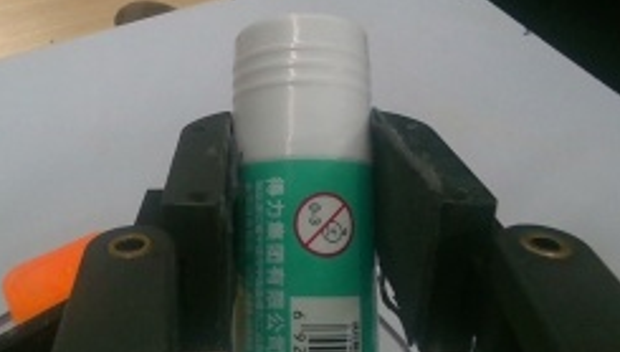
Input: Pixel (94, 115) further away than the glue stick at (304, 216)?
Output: Yes.
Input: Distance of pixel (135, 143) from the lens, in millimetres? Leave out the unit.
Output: 269
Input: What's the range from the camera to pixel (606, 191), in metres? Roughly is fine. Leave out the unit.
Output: 0.35
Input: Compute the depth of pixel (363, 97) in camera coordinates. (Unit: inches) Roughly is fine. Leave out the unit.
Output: 4
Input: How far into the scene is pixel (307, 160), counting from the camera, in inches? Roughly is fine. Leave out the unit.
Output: 4
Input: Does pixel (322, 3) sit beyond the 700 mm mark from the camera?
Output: No.
